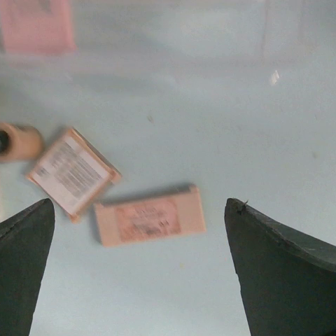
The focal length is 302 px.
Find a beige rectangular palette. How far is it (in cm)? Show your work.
Location: (150, 215)
Edge pixels: (96, 223), (202, 206)
Size in pixels = sqrt((202 - 96)^2 + (223 - 206)^2) = 107 px
True size: about 10.6 cm
Distance = focal length * true size / size in pixels = 302 * 10.6 / 107 = 29.9 cm
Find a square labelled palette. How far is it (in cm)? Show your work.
Location: (71, 173)
Edge pixels: (46, 148), (97, 198)
Size in pixels = sqrt((97 - 46)^2 + (198 - 148)^2) = 71 px
True size: about 7.1 cm
Distance = focal length * true size / size in pixels = 302 * 7.1 / 71 = 30.2 cm
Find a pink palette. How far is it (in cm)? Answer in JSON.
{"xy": [34, 24], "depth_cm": 21.6}
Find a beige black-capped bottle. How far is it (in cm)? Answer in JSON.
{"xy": [12, 141], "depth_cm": 26.1}
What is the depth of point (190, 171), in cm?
29.9
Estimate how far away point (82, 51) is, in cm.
30.1
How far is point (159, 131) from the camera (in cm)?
29.9
